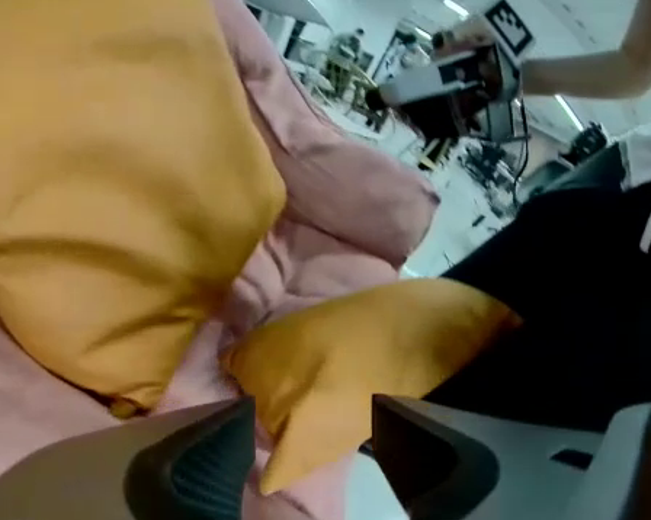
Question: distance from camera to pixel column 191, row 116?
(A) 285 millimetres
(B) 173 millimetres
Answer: (B)

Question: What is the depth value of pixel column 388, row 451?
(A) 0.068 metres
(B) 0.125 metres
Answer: (A)

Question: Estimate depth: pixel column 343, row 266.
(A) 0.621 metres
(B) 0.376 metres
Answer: (B)

